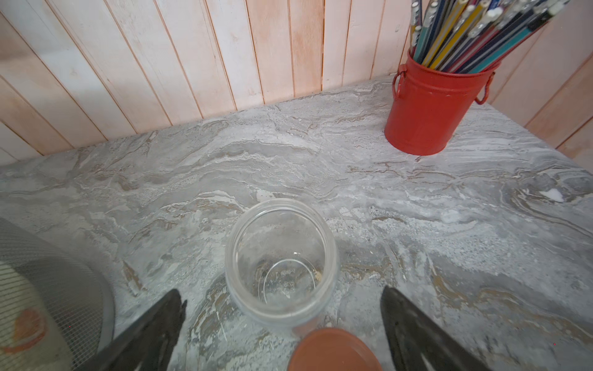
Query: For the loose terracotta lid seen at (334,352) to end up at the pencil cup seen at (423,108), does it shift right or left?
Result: right
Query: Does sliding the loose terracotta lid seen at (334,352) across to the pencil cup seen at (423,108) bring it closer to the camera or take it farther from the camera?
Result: farther
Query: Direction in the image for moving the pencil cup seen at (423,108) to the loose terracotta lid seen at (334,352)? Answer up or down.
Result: down
